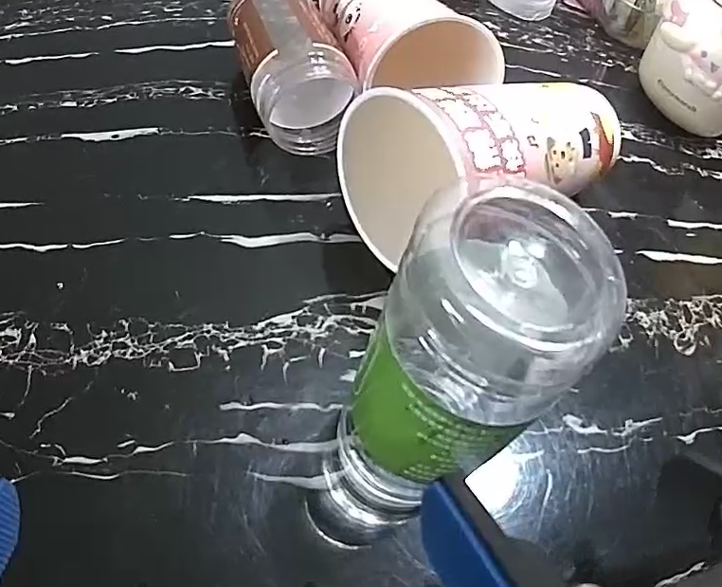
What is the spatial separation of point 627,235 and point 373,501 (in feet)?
0.79

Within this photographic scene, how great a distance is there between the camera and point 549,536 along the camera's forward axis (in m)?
0.23

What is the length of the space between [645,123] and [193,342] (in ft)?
1.32

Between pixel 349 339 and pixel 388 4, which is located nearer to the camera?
pixel 349 339

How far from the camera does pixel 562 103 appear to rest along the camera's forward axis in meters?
0.29

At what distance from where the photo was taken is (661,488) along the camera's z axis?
0.25 meters

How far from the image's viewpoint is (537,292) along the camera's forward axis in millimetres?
132

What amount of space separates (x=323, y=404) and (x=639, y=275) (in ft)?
0.70

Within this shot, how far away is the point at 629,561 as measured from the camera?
0.754ft

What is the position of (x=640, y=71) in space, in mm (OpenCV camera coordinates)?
(259, -192, 450)

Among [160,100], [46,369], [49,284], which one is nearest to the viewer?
[46,369]

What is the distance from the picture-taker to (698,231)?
36.9cm

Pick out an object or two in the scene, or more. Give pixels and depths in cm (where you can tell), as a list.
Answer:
- clear plastic cup [478, 358]
- black marble bench [136, 273]: 26.5 cm

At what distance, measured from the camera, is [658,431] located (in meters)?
0.27

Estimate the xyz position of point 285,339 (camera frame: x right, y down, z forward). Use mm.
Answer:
(-34, 20, 260)

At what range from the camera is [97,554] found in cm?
19.0

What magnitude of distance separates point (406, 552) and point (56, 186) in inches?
10.18
